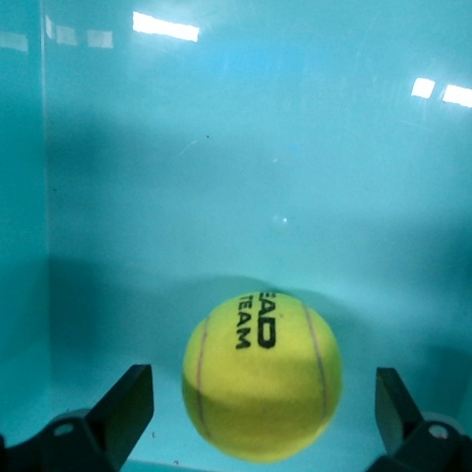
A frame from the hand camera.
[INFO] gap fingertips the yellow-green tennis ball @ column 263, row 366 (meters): 0.035
